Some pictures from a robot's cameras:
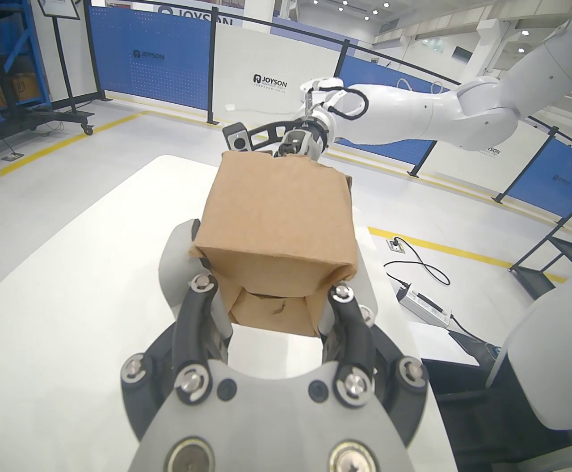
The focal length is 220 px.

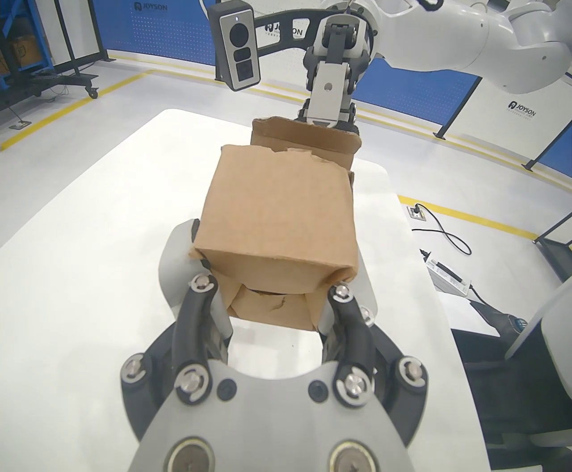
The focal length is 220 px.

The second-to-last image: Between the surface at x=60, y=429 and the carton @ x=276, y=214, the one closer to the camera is the carton @ x=276, y=214.
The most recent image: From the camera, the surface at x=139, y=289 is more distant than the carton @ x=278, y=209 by 13.3cm.
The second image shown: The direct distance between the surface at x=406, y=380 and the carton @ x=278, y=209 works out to 8.1cm.
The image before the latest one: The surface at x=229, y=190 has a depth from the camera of 10.8cm.
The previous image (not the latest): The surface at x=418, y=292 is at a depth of 120.4cm.
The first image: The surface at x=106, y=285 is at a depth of 28.0cm.
